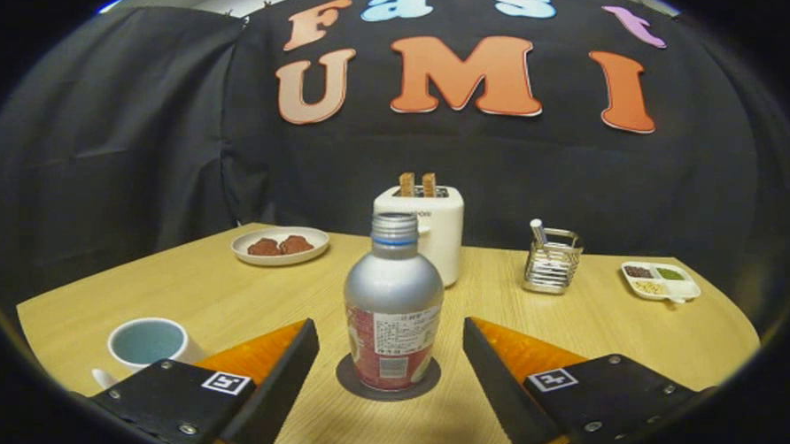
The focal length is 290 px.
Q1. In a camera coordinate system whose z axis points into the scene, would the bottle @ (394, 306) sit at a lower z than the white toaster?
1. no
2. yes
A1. 2.

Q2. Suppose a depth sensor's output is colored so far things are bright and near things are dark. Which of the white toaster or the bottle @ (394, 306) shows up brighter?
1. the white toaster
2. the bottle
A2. 1.

